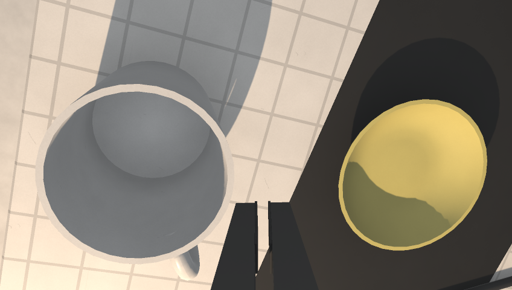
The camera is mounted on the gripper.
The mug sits 14 cm from the gripper's fingertips.
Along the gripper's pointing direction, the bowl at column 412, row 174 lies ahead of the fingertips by 13 cm.
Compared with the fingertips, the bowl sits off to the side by 12 cm to the right.
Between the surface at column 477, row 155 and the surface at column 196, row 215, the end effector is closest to the surface at column 196, row 215.
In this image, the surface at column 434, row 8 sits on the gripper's right.
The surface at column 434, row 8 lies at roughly 28 cm from the camera.
